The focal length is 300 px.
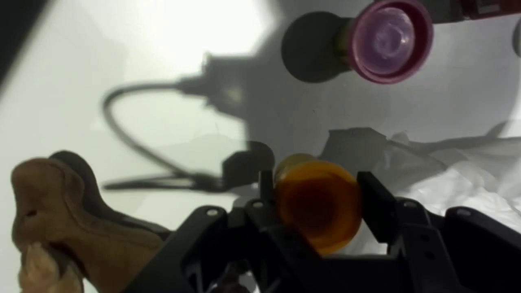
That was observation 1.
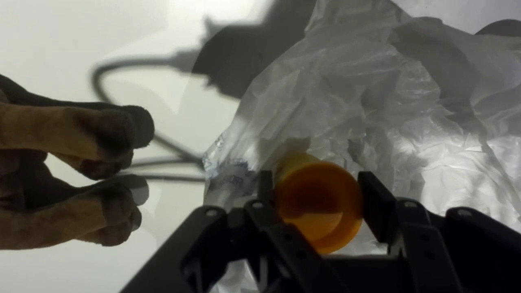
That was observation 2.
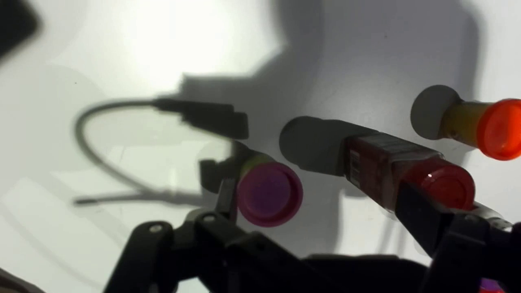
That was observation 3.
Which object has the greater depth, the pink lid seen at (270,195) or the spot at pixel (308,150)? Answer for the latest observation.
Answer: spot at pixel (308,150)
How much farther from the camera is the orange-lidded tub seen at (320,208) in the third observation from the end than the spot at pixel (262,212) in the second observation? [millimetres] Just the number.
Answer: 40
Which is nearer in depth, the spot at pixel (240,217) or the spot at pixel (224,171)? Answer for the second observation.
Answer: spot at pixel (240,217)
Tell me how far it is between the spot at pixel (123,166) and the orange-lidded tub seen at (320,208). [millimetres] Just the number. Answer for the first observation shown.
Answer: 172
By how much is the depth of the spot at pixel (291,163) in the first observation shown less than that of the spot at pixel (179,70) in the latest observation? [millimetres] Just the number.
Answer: 67
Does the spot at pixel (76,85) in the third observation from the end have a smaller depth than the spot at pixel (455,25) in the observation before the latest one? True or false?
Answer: False.
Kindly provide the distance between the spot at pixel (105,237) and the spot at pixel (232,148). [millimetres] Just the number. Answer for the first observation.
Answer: 118
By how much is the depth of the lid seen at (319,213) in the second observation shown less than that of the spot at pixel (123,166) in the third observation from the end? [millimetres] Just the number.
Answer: 89
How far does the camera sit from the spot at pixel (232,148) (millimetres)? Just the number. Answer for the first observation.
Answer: 250
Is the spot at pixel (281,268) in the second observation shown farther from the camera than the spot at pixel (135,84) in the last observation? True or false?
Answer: False.
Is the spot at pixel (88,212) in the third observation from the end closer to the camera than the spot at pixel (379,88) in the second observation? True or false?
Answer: False.
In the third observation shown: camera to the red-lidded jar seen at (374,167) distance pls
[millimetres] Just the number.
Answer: 224
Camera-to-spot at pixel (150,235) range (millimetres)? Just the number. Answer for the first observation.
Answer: 251
